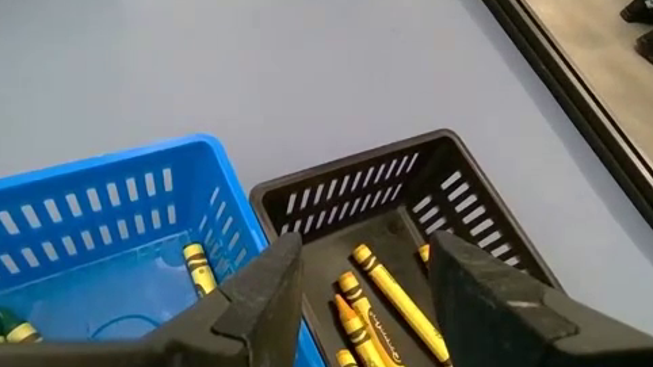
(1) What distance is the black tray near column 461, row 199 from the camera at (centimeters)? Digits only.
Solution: 21.8
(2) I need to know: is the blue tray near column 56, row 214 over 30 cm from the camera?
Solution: no
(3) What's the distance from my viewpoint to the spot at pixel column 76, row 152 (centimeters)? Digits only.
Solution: 21.3
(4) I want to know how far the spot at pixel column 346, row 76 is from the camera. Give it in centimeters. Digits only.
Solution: 29.2
